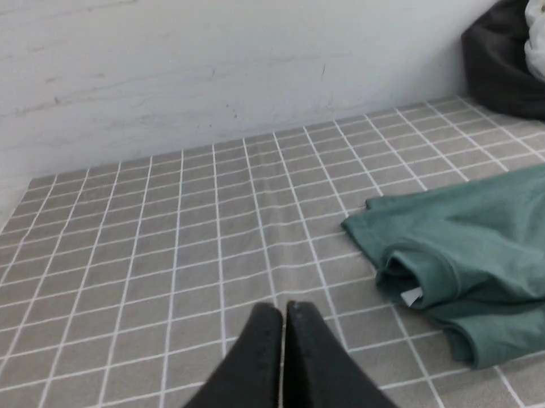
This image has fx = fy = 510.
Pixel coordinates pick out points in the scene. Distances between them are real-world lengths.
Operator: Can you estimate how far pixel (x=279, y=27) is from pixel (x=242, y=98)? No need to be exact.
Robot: ~12 cm
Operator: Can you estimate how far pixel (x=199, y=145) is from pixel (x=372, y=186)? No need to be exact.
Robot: ~31 cm
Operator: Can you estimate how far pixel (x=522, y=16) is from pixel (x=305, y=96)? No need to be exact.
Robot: ~31 cm
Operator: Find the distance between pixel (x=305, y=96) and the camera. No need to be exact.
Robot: ~79 cm
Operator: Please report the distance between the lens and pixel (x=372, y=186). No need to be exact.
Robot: ~60 cm
